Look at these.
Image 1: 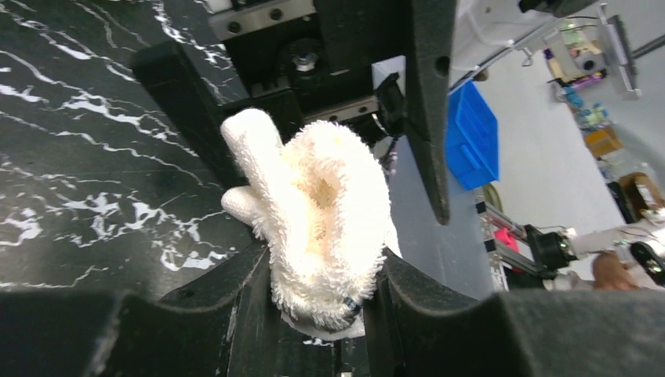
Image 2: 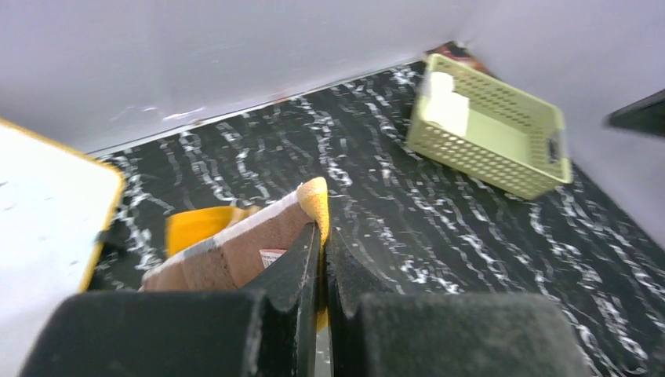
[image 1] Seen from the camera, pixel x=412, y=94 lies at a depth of 16.9 centimeters.
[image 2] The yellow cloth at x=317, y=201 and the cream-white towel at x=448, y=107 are 59.1 centimeters apart.
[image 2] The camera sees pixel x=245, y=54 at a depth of 52.1 centimeters.
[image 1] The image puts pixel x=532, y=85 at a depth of 261.5 centimeters.
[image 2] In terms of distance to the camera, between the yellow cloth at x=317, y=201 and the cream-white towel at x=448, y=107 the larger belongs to the cream-white towel.
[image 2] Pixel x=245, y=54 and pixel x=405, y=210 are 35.7 centimeters apart.
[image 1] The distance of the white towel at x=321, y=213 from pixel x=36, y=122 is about 31.0 centimeters.
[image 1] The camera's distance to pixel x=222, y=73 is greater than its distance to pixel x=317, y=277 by 35.4 centimeters.
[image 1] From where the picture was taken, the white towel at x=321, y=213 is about 11.2 centimeters away.
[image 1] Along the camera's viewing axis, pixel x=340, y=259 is 10.1 centimeters out.
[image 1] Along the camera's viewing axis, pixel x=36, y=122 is 28.7 centimeters out.
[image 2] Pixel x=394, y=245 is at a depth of 52.8 centimeters.
